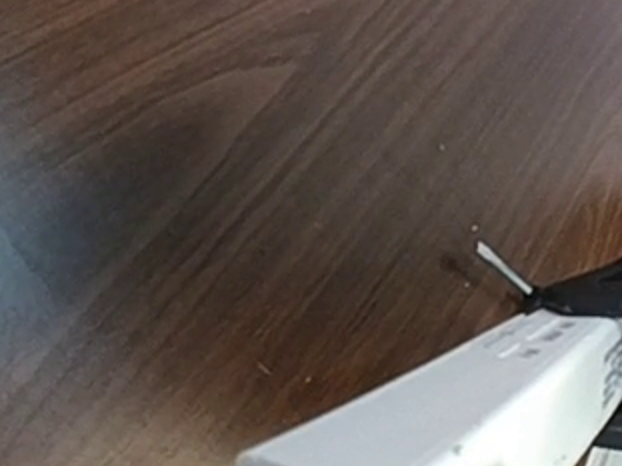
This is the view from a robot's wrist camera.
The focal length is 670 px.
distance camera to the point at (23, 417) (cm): 17.8
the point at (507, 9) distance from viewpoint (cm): 39.1
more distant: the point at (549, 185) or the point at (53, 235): point at (549, 185)
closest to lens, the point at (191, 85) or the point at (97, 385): point at (97, 385)
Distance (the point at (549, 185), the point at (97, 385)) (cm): 28.3
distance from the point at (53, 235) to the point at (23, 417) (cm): 5.5
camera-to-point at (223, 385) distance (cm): 22.2
